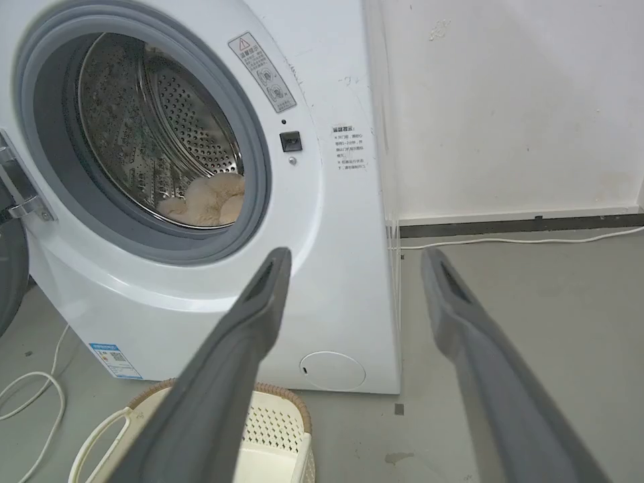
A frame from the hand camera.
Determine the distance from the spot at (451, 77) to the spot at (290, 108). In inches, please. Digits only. 22.4
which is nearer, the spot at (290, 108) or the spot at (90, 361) spot at (290, 108)
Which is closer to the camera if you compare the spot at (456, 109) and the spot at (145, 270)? spot at (145, 270)
